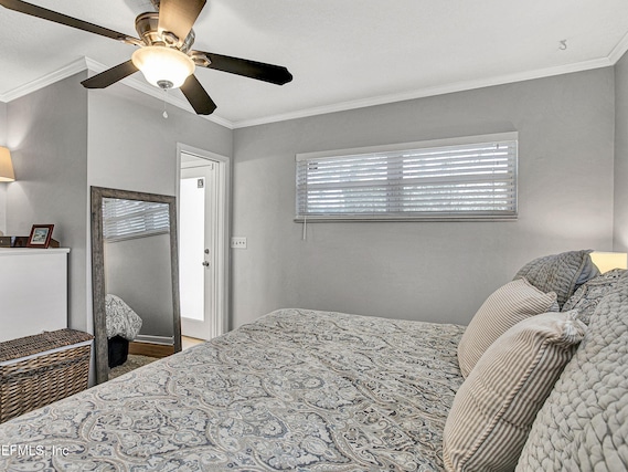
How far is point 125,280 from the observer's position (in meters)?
2.72

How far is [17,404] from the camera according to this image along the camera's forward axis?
198cm

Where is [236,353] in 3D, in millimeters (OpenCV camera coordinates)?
(-350, 528, 1541)

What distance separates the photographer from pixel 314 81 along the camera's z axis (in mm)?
2770

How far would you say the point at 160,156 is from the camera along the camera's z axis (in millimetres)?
2997

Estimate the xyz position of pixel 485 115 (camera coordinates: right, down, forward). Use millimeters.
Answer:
(1340, -945, 2765)

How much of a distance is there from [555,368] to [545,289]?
0.83m

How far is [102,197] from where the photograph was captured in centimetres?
251

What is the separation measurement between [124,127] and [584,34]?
10.5 feet

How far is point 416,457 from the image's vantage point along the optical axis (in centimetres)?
85

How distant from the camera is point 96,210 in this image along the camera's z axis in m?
2.47

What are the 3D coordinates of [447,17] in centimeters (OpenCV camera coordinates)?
(75, -123, 197)

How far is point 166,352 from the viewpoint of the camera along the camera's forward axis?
3.06 meters

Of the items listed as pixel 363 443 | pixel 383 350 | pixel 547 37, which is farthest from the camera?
pixel 547 37

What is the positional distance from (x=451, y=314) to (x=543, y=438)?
7.73ft

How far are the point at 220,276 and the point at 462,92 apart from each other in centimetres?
289

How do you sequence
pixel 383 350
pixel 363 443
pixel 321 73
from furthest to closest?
pixel 321 73 > pixel 383 350 > pixel 363 443

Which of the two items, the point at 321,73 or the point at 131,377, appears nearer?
the point at 131,377

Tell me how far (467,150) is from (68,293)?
3.29 metres

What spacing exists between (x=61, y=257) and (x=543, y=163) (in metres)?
3.63

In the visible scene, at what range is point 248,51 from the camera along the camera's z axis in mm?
2289

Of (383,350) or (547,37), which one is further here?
(547,37)

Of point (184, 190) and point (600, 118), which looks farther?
point (184, 190)
